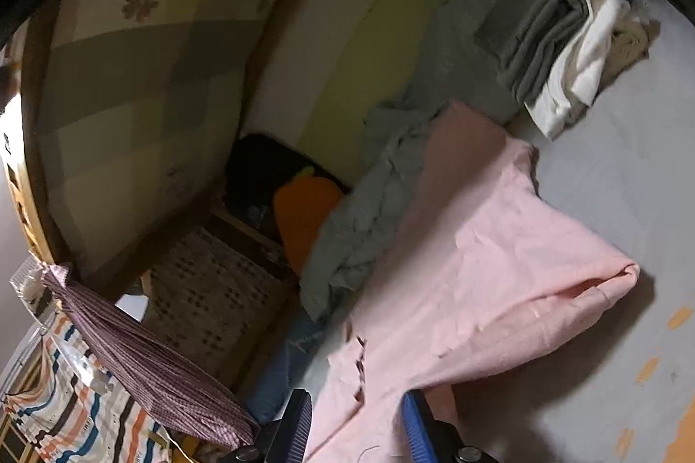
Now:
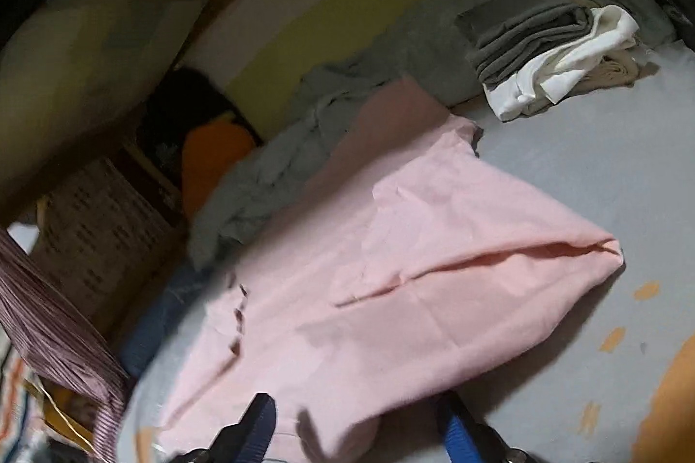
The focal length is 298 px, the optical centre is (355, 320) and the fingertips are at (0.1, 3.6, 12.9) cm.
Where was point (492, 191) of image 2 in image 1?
[547, 233]
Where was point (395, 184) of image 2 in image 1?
[473, 230]
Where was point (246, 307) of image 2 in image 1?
[365, 357]
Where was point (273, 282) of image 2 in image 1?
[385, 333]
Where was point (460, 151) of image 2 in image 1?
[520, 187]
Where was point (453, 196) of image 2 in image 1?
[518, 242]
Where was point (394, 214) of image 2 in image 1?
[476, 263]
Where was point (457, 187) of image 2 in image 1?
[520, 232]
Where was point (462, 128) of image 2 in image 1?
[518, 158]
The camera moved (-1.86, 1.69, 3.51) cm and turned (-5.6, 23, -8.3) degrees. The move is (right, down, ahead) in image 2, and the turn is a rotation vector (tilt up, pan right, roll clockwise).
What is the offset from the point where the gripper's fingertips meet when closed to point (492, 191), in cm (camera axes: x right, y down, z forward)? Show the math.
Match in image 1: (547, 233)
Lens distortion: too large to triangulate
Depth ~ 14.5 cm
Right of the camera ~ 7.8 cm
Down from the camera ~ -7.3 cm
From the fingertips = (right, down, depth) - fingertips = (7.8, -7.3, 14.5) - (0.1, 3.6, 12.9) = (7.7, -10.9, 1.6) cm
Would closing now pinch that exact spot? no
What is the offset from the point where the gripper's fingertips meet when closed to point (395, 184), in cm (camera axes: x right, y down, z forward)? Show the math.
Match in image 1: (473, 230)
Lens distortion: too large to triangulate
Depth ~ 24.2 cm
Right of the camera ~ 3.5 cm
Down from the camera ~ -12.0 cm
From the fingertips = (right, down, depth) - fingertips = (3.5, -12.0, 24.2) - (0.1, 3.6, 12.9) = (3.4, -15.6, 11.3) cm
Would closing now pinch that exact spot? no
